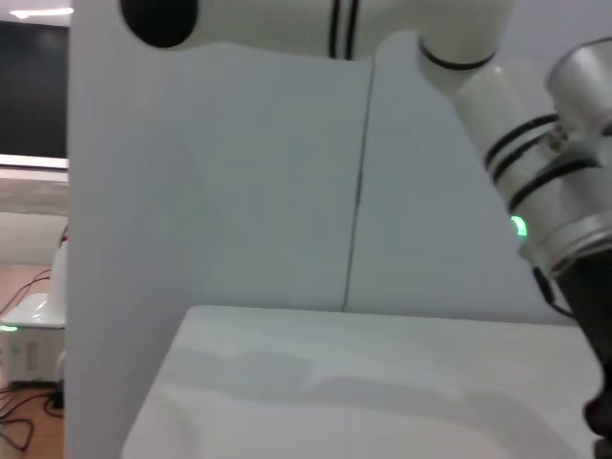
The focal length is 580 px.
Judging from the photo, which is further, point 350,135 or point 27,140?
point 27,140

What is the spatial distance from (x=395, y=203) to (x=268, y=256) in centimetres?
19.6

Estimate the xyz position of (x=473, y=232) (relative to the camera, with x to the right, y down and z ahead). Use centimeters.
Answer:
(23.8, 0.3, 85.5)

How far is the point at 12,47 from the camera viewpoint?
4.758m

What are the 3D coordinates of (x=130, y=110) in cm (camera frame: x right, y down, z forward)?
(-23.0, -15.3, 73.8)

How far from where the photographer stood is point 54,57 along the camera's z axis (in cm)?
484.4

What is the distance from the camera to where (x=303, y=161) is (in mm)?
787

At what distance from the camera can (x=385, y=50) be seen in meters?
0.759

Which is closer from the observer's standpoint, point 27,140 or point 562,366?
point 562,366

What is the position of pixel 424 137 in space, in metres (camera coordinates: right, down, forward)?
(0.154, -0.130, 0.800)

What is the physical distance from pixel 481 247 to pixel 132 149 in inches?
20.21

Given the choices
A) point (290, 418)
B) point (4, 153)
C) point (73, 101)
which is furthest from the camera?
point (4, 153)

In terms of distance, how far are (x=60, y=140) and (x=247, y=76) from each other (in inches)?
190.27

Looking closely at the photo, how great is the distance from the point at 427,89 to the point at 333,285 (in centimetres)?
30.5

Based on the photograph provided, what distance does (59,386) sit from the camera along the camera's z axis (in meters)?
2.059

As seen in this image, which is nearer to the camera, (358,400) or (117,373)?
(358,400)

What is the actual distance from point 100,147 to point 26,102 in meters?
4.742

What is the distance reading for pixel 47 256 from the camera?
3152mm

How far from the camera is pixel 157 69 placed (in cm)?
72.7

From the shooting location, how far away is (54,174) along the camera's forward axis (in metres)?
5.097

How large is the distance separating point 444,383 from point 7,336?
5.838 feet

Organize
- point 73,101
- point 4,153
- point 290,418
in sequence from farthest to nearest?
point 4,153
point 73,101
point 290,418

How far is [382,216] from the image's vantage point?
0.828 metres
